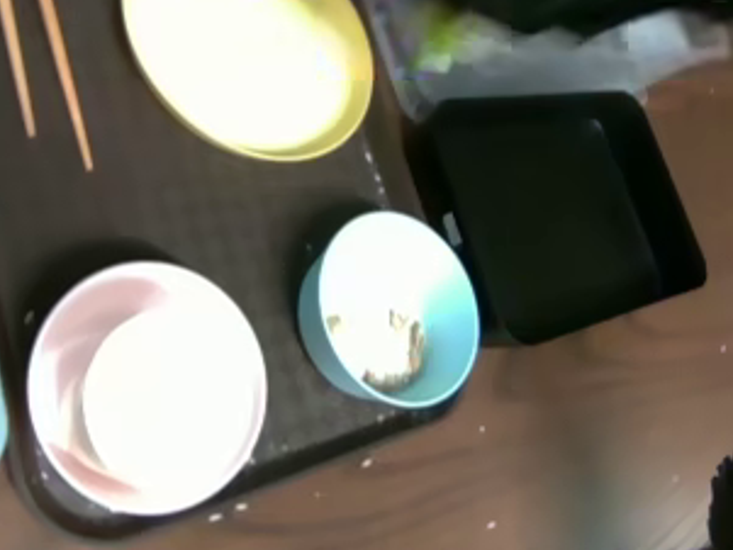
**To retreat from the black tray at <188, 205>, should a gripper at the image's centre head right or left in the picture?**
Right

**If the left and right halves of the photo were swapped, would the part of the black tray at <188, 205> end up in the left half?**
No

